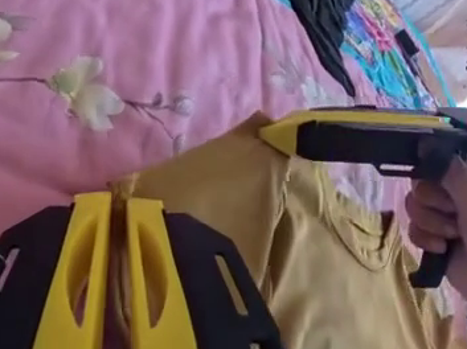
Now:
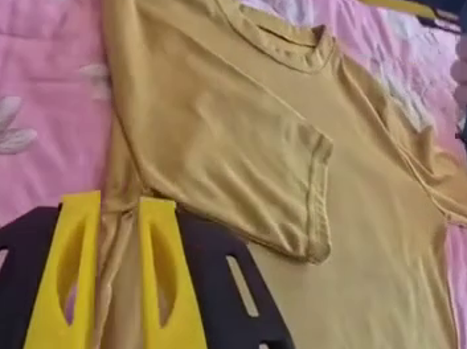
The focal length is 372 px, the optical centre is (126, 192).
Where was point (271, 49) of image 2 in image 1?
[357, 248]
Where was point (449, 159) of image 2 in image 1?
[459, 344]
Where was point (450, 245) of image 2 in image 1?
out of view
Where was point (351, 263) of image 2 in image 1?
out of view
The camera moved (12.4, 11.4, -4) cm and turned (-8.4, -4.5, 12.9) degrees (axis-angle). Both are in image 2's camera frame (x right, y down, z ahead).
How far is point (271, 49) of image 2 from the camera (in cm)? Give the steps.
In image 1: (357, 248)
Lens distortion: too large to triangulate
Depth by eye ≈ 39.2 cm
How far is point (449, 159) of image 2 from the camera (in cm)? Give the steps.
In image 1: (459, 344)
Lens distortion: too large to triangulate
Depth by eye ≈ 51.0 cm
